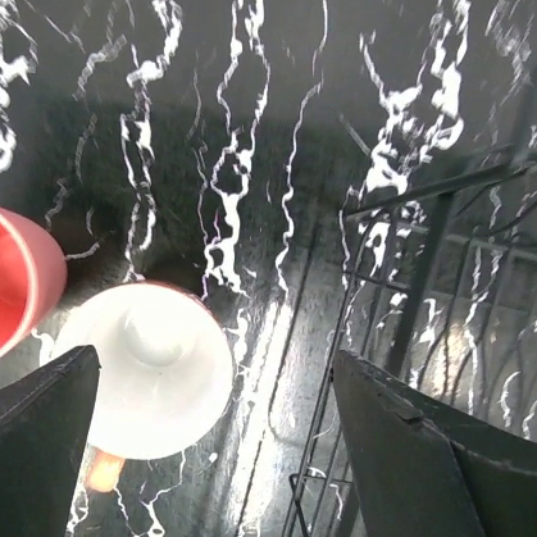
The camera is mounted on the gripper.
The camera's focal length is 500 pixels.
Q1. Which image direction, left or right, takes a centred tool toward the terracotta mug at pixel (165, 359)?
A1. left

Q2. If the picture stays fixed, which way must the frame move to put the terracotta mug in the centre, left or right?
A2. left

